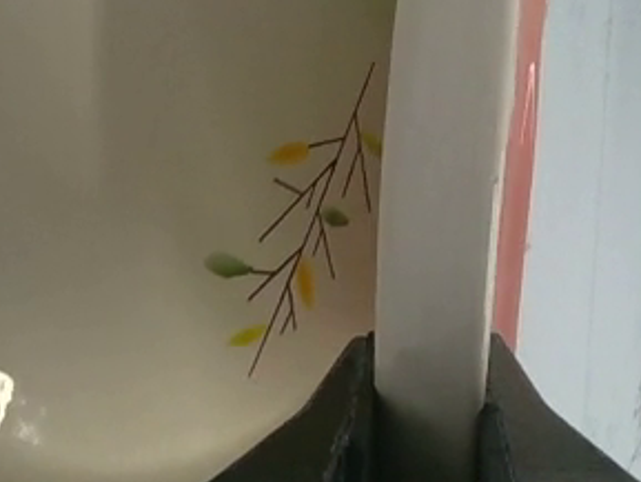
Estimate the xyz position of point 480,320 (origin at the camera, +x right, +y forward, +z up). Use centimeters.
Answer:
(1.9, 10.2, -0.9)

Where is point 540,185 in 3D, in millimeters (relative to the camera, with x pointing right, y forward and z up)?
(85, 328, 21)

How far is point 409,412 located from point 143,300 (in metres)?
0.12

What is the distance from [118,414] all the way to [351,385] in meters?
0.11

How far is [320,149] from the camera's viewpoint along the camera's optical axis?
237 millimetres

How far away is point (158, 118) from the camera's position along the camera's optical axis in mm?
213

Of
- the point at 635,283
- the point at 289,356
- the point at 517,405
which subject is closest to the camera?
the point at 517,405

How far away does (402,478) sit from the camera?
113 millimetres

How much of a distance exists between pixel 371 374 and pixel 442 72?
0.04 meters

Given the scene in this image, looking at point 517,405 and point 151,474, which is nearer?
point 517,405

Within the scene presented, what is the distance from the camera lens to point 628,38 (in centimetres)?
36.1

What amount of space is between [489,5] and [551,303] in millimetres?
266

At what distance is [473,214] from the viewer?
9.9 centimetres

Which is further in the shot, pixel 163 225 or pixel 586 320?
pixel 586 320

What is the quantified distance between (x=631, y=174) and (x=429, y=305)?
0.30 metres

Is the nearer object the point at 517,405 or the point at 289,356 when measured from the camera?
the point at 517,405

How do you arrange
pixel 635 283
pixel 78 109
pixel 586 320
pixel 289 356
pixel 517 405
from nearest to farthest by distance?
1. pixel 517 405
2. pixel 78 109
3. pixel 289 356
4. pixel 586 320
5. pixel 635 283

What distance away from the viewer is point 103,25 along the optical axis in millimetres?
201

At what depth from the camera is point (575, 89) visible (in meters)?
0.34

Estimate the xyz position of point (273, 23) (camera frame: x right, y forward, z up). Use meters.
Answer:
(-0.012, 0.230, 0.057)

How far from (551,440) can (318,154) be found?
15.3 cm

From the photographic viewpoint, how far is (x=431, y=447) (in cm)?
11.0

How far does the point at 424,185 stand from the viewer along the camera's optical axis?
0.10 m
